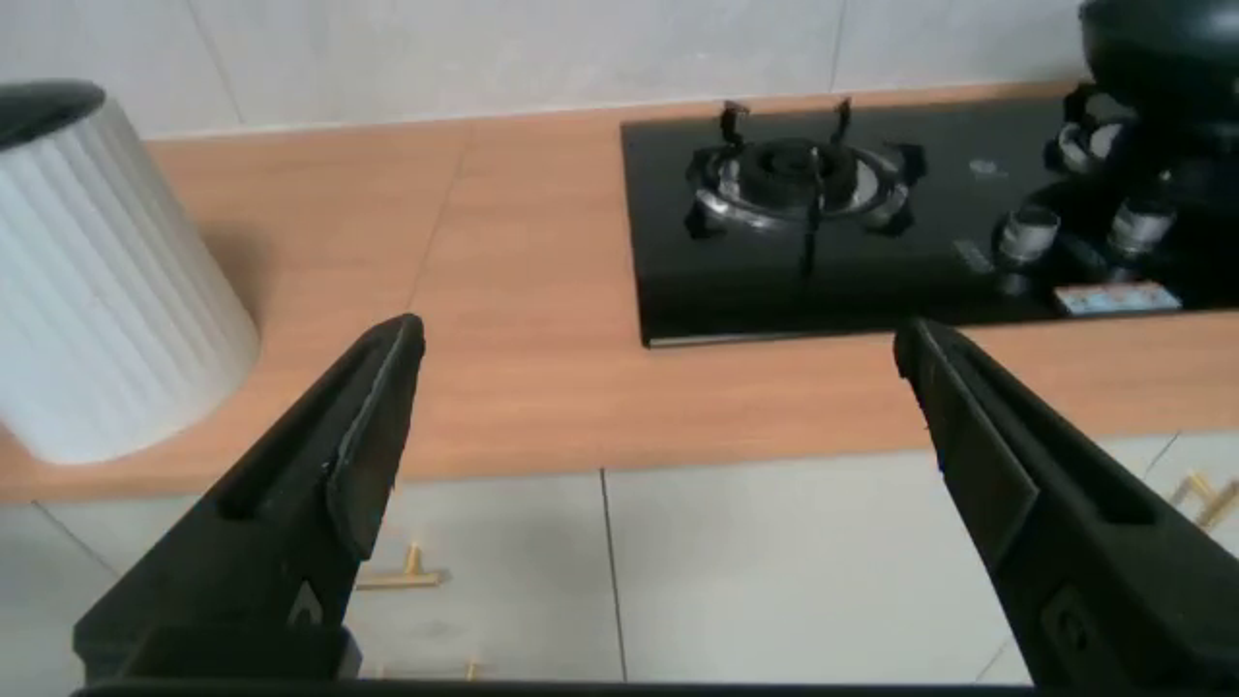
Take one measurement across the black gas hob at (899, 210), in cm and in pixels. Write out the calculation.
Physical size ~ 48.9 cm
Edge pixels: (631, 228), (1160, 194)
Apparent size = sqrt((1160 - 631)**2 + (228 - 194)**2) = 530 px
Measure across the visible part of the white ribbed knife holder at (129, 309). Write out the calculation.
Physical size ~ 21.1 cm
Edge pixels: (129, 122), (129, 452)
Apparent size = 452 - 122 = 330 px
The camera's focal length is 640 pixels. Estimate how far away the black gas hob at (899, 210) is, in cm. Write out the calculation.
Distance = focal length * physical size / apparent size = 640 * 48.9 / 530 = 59.0 cm
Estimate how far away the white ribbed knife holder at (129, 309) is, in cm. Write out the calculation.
Distance = focal length * physical size / apparent size = 640 * 21.1 / 330 = 40.9 cm
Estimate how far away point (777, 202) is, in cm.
61.8
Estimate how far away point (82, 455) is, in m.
0.41
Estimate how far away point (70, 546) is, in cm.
47.7
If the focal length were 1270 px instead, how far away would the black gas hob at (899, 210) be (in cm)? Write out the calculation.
Distance = focal length * physical size / apparent size = 1270 * 48.9 / 530 = 117.2 cm
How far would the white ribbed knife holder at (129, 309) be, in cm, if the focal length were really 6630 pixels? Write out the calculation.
Distance = focal length * physical size / apparent size = 6630 * 21.1 / 330 = 423.9 cm
